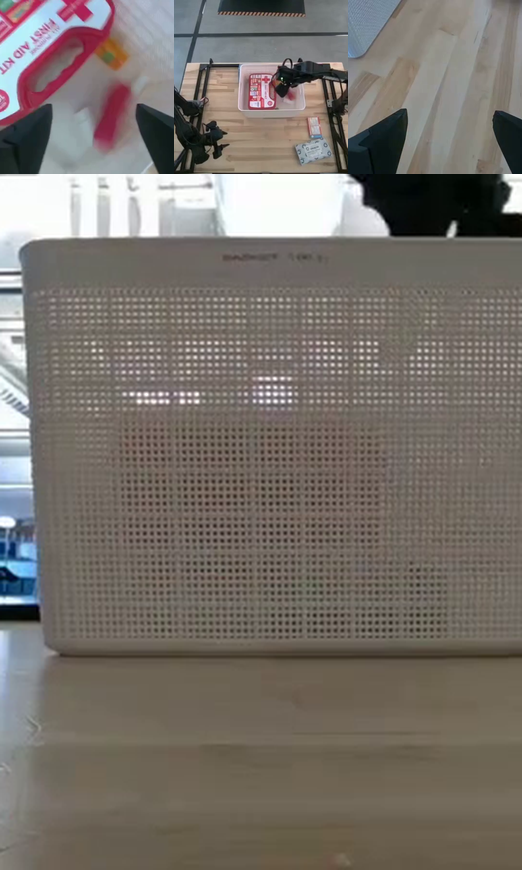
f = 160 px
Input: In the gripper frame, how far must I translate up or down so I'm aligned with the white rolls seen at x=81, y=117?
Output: down: 4.4 inches
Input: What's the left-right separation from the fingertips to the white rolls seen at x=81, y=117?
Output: left: 0.5 inches
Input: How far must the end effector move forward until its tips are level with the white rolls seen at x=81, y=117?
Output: 6.8 inches
